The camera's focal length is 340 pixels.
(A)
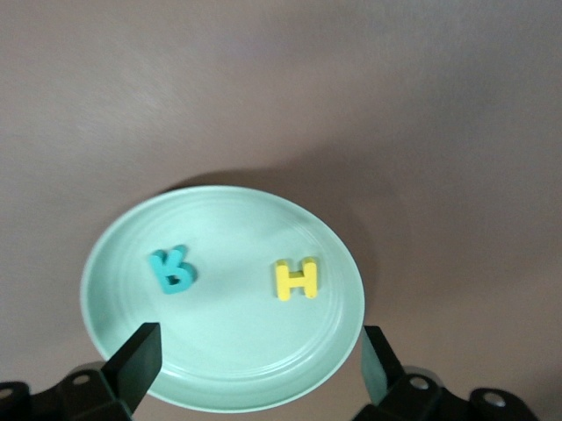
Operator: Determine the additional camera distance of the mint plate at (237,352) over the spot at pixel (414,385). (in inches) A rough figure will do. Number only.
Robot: 7
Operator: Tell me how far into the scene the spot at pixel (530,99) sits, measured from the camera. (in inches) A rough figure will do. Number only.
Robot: 9
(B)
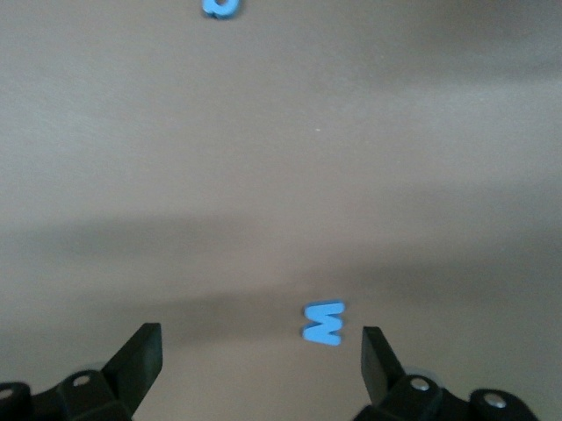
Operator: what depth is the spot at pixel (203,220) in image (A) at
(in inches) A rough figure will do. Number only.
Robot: 9
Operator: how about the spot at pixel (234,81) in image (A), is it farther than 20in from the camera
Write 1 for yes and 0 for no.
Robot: 0
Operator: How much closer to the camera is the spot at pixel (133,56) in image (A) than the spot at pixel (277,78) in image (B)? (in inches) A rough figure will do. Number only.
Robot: 2
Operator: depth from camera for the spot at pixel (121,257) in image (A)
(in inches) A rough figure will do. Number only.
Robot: 9
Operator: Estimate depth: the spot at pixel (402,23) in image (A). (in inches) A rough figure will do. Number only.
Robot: 8
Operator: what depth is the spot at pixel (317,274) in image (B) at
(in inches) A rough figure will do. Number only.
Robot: 11
